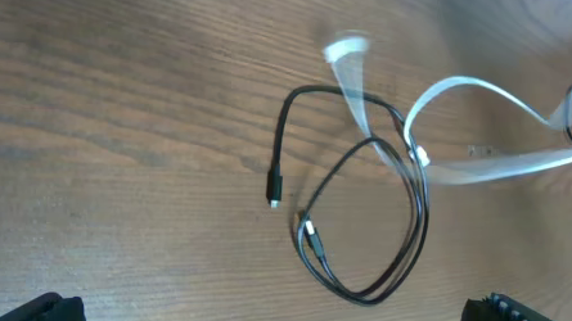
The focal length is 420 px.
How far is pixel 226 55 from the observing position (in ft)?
1.081

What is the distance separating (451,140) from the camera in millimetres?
489

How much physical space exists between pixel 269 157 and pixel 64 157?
151 millimetres

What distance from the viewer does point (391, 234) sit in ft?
1.359

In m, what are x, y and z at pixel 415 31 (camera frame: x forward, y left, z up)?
(0.472, -0.144, 0.144)

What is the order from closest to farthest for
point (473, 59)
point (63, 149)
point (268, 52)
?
point (63, 149) → point (268, 52) → point (473, 59)

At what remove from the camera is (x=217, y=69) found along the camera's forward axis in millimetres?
324

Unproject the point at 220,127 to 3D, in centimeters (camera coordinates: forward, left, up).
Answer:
(32.0, 5.0, 2.5)

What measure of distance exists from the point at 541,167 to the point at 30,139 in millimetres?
638

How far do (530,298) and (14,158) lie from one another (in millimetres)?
605

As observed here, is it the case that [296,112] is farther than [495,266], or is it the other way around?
[495,266]

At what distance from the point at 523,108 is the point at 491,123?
3.64 inches

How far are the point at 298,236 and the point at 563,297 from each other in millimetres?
491

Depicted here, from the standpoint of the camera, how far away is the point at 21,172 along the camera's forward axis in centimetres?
24.1

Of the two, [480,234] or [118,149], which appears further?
[480,234]

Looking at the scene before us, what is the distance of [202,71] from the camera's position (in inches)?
12.45

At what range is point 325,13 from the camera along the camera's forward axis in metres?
0.395

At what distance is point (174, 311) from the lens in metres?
0.283

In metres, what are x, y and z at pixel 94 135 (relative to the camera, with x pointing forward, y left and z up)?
(0.267, 0.124, 0.016)

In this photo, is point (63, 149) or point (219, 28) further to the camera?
point (219, 28)

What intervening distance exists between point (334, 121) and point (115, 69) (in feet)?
0.638

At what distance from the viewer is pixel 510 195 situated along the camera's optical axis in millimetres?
551

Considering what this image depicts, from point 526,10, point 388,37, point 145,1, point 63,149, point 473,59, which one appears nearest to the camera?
point 63,149
